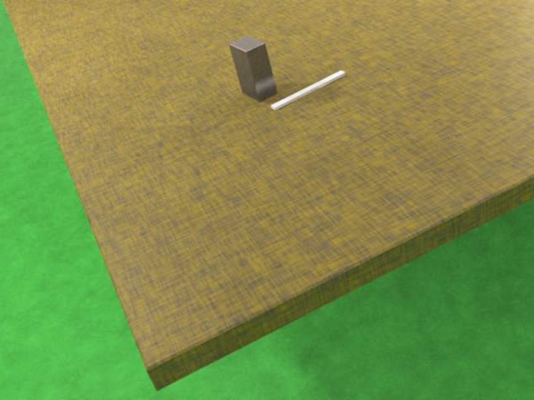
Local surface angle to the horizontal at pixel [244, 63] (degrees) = 89
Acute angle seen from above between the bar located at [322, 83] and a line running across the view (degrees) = 32
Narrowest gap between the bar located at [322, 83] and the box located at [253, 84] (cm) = 2.8
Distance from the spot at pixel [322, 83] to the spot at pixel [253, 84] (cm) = 9.2
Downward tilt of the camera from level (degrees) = 34
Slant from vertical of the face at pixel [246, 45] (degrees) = 90
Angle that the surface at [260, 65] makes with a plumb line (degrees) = 0
